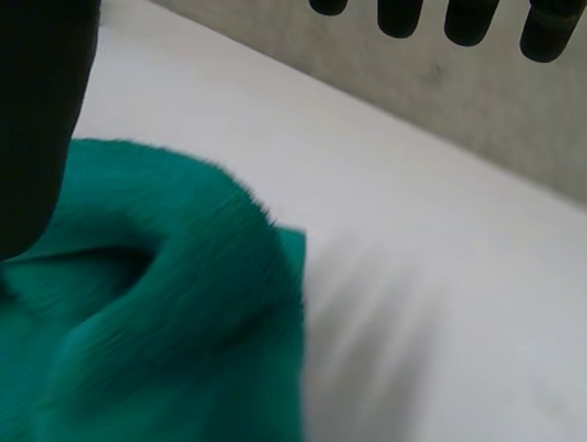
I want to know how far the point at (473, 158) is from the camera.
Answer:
62.2 cm
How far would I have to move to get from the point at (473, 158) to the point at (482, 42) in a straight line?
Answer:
13.7 cm
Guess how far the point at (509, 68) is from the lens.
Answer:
58.6 cm
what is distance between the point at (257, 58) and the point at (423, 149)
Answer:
25.6 cm
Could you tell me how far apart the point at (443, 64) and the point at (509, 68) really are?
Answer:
7.8 cm
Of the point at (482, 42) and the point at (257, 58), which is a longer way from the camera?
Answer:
the point at (257, 58)
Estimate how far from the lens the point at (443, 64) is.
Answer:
61.8 cm
